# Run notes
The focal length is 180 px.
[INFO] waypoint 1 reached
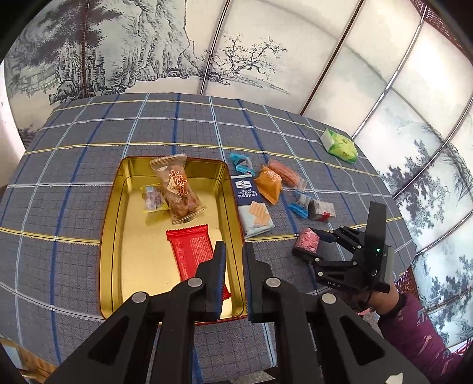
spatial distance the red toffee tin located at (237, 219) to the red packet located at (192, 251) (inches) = 2.9
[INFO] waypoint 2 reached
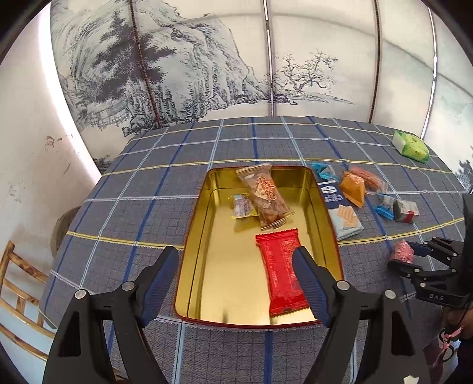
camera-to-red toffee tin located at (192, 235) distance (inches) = 8.7
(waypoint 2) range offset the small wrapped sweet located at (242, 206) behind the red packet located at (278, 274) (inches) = 2.9
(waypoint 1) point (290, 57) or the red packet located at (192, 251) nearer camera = red packet located at (192, 251)
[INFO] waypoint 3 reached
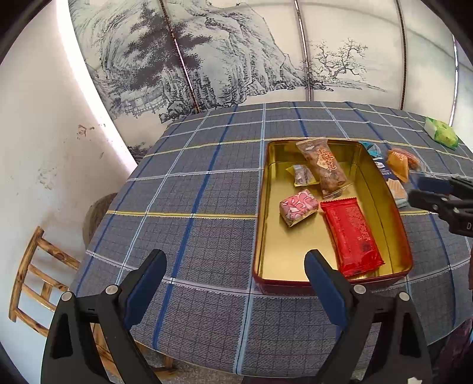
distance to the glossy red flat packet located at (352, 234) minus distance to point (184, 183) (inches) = -6.2
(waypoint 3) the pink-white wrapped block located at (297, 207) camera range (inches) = 8.7
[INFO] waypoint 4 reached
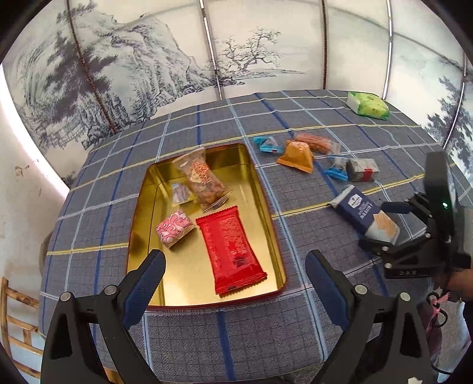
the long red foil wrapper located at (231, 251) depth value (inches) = 8.4
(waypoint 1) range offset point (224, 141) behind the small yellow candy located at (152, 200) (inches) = 6.4
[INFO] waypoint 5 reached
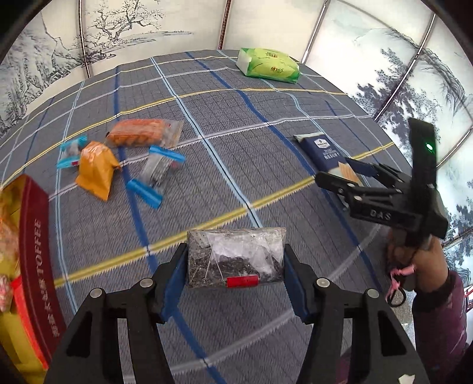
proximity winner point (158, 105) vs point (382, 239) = point (382, 239)
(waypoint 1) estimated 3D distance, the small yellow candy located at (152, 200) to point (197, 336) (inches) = 7.9
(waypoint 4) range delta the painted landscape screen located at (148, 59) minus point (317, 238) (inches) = 9.6
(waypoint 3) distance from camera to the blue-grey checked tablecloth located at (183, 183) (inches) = 13.7
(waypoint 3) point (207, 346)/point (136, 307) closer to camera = point (136, 307)
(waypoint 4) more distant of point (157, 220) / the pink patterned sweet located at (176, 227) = point (157, 220)
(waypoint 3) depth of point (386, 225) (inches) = 7.1
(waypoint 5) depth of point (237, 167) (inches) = 8.0
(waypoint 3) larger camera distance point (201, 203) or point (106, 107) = point (106, 107)
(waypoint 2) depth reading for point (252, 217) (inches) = 11.1
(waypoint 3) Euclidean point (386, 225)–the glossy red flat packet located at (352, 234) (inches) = 2.3
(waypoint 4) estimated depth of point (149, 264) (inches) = 3.5
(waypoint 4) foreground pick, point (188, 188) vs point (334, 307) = point (334, 307)
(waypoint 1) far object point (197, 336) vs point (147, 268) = point (147, 268)
